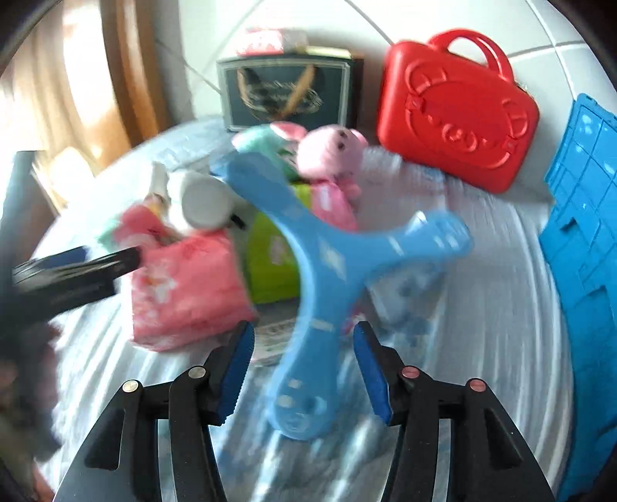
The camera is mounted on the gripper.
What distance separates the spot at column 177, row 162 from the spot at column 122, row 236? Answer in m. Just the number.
0.277
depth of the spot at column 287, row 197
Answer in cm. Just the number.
20.7
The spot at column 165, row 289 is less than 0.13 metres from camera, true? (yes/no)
no
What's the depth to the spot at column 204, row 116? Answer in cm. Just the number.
58.4
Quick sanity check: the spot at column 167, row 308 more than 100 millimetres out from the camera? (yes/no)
yes
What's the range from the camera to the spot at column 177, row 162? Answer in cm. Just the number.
39.9
